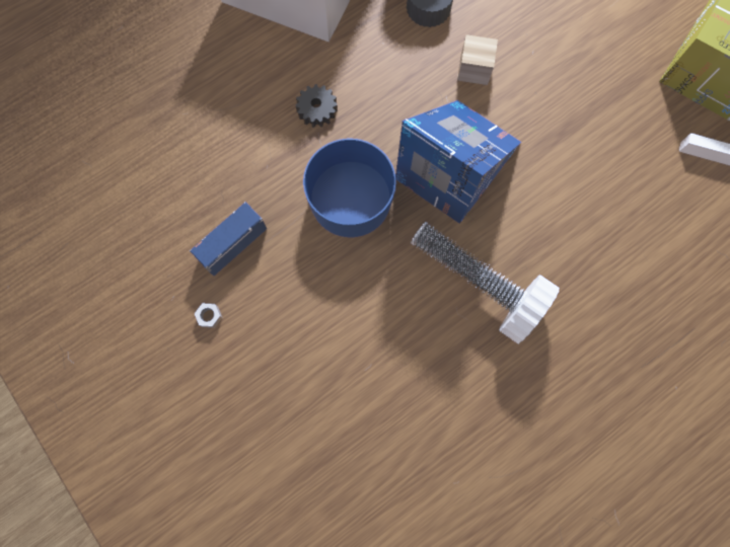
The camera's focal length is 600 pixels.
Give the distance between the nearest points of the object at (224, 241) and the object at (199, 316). 0.022 m
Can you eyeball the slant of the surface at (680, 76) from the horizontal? 90 deg
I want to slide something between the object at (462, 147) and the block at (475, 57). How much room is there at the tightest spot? 0.018 m
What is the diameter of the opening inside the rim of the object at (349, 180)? 0.064 m
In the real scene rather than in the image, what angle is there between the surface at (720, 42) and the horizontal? 0 deg
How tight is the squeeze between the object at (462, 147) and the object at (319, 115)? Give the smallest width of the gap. 0.069 m
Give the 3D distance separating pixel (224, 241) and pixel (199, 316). 0.057 m
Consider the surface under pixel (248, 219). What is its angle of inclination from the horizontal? 1 deg
